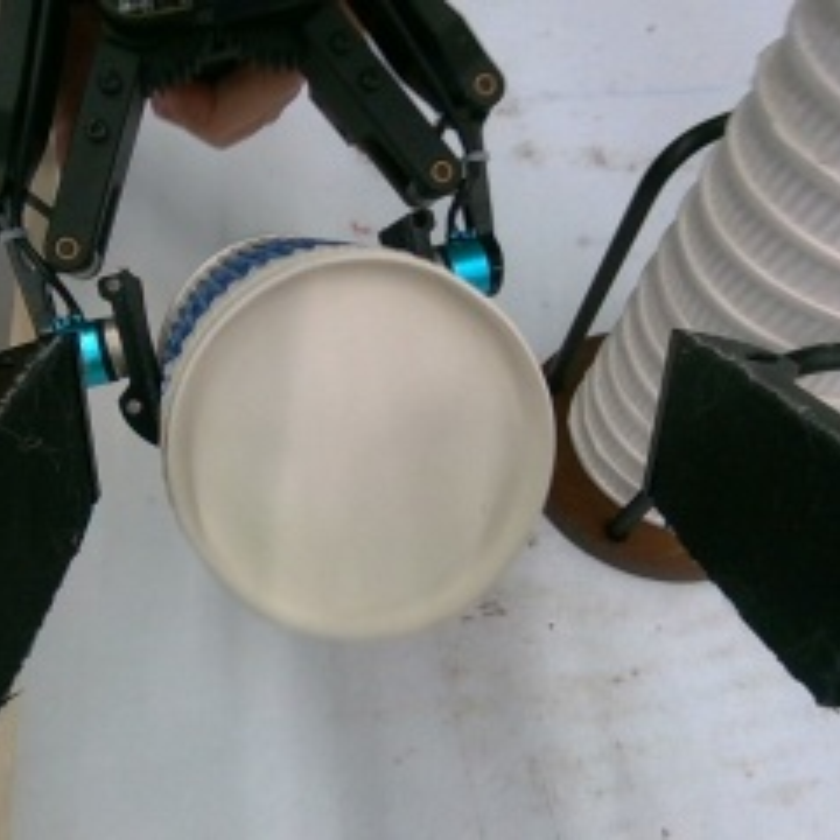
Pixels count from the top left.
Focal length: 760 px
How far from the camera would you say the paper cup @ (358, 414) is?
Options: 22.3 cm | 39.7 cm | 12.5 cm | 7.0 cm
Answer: 12.5 cm
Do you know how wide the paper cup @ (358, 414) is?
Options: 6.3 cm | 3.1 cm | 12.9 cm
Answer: 6.3 cm
